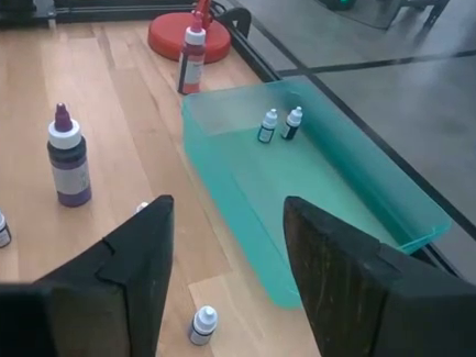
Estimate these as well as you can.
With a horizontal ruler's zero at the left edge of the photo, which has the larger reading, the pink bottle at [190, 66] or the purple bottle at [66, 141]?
the pink bottle
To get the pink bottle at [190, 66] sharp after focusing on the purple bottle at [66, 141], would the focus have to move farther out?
yes
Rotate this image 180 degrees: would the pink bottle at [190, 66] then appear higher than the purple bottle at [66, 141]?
no
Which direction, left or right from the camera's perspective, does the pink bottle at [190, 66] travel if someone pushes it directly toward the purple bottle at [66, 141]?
left
